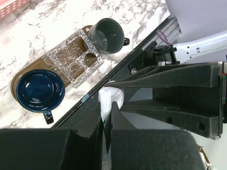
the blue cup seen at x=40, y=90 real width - 8.7 cm.
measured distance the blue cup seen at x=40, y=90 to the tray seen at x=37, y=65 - 6.2 cm.
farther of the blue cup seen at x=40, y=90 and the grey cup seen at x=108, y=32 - The grey cup.
